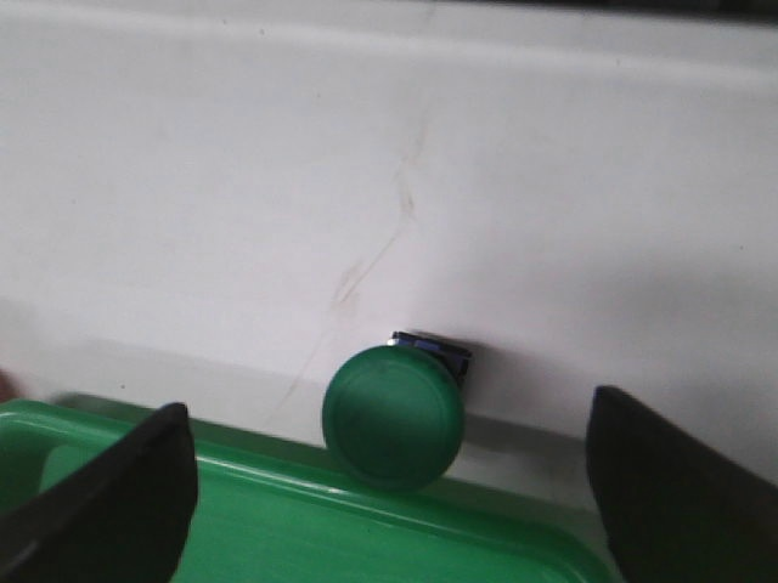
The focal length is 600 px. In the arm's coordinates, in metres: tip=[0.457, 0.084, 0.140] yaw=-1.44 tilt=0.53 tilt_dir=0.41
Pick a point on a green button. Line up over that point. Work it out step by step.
Green button: at (393, 415)
Where the gripper would land: (426, 421)
Error right in the image ≈ -0.009 m
Error up in the image ≈ 0.001 m
Image right, in the arm's axes = (cos(yaw), sin(yaw)) = (cos(-1.44), sin(-1.44)) = (0.130, -0.991)
Image up, in the arm's axes = (-sin(yaw), cos(yaw)) = (0.991, 0.130)
Move = error right × image right + error up × image up = -0.009 × (0.130, -0.991) + 0.001 × (0.991, 0.130) = (0.000, 0.009) m
Goal = tip + move = (0.457, 0.084) + (0.000, 0.009) = (0.457, 0.093) m
Distance to move = √(0.000² + 0.009²) = 0.009 m
Lined up already (within 0.02 m)? 0.009 < 0.02, so yes
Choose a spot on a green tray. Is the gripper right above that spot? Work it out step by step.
Green tray: at (280, 516)
Where the gripper would land: (426, 421)
Error right in the image ≈ -0.069 m
Error up in the image ≈ -0.042 m
Image right, in the arm's axes = (cos(yaw), sin(yaw)) = (cos(-1.44), sin(-1.44)) = (0.130, -0.991)
Image up, in the arm's axes = (-sin(yaw), cos(yaw)) = (0.991, 0.130)
Move = error right × image right + error up × image up = -0.069 × (0.130, -0.991) + (-0.042) × (0.991, 0.130) = (-0.051, 0.063) m
Goal = tip + move = (0.457, 0.084) + (-0.051, 0.063) = (0.406, 0.147) m
Distance to move = √((-0.051)² + 0.063²) = 0.081 m
Lined up (within 0.02 m)? 0.081 ≥ 0.02, so no
